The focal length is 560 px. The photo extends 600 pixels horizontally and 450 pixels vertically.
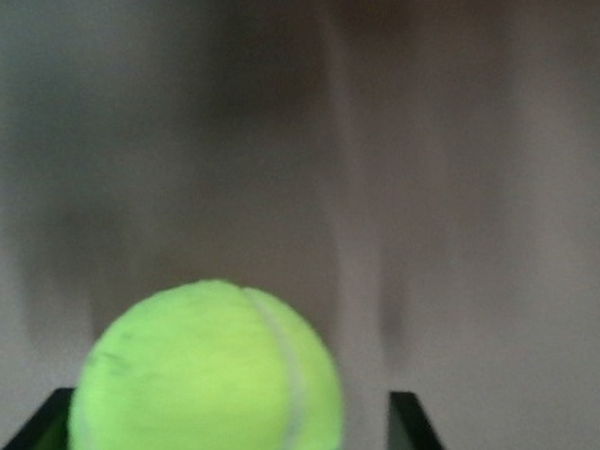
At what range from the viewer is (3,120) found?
6.22 inches

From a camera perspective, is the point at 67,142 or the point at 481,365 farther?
the point at 481,365

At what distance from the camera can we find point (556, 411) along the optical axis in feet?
0.619

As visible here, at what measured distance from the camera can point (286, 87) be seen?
0.543 ft

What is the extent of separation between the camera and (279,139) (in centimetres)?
16.8

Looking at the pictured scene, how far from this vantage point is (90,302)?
16.8cm

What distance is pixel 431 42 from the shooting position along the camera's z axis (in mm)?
169

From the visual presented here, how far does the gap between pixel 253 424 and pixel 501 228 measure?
10.2 cm

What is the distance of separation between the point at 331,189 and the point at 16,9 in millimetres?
106

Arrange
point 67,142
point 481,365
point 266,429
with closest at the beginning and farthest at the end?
1. point 266,429
2. point 67,142
3. point 481,365

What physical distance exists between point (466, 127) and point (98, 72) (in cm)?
11.2

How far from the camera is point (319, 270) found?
0.174 m

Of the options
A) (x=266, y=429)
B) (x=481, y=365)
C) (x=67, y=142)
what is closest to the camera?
(x=266, y=429)

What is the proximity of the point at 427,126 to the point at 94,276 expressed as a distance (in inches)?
4.38

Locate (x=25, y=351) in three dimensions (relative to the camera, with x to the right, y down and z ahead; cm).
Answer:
(-8.4, 3.8, 16.7)

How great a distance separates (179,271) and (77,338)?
0.123ft

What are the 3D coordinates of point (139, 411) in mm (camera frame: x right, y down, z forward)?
(-35, 40, 119)

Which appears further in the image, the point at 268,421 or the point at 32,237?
the point at 32,237

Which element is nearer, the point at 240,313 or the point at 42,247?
the point at 240,313

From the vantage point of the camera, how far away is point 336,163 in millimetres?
170

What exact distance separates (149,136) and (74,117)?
2.2 centimetres

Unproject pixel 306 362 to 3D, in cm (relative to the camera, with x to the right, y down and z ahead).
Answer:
(0.1, 3.1, 12.7)

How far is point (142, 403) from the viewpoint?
0.120 m
